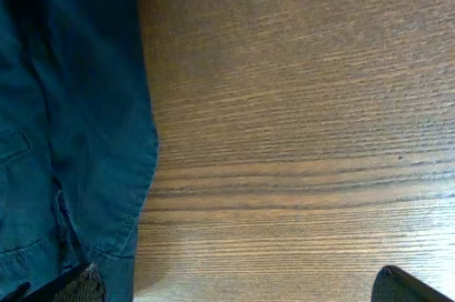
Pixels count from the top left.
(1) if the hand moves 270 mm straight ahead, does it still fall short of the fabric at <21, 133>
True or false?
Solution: false
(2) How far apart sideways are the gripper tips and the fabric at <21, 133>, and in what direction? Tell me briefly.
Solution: Looks like 132 mm left.
